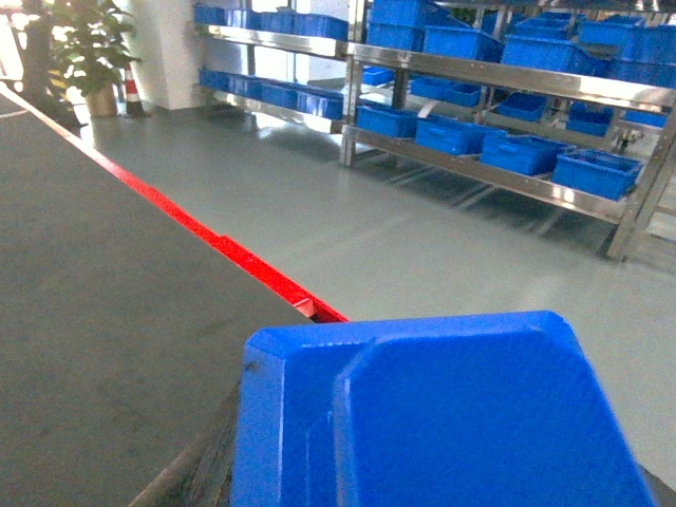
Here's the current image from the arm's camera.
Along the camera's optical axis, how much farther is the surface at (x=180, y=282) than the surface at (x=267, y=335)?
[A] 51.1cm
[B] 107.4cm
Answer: [A]
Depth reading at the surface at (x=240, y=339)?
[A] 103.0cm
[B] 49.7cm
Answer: [B]
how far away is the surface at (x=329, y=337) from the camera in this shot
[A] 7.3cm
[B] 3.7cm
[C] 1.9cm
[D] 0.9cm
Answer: [A]
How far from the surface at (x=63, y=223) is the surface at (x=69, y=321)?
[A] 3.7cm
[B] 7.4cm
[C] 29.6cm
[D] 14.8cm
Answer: [C]
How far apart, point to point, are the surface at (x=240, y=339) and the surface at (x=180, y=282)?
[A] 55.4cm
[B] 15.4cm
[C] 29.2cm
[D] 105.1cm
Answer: [B]
